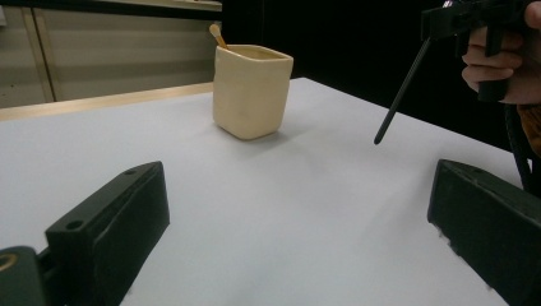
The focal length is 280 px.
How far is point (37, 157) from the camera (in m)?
0.278
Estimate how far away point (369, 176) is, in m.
0.350
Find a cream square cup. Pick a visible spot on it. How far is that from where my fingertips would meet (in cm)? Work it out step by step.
Where the fingertips would meet: pixel (296, 169), depth ≈ 11.2 cm
Cream square cup: pixel (253, 66), depth ≈ 32.1 cm
Ahead = object depth − fingertip depth = 32.1 − 11.2 = 20.9 cm
Right of the fingertips ≈ -3.0 cm
Down from the fingertips ≈ -10.7 cm
Straight-line distance = √(ahead² + right² + down²) = √(20.9² + (-3.0)² + (-10.7)²) = 23.7 cm
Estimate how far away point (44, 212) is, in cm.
22.1
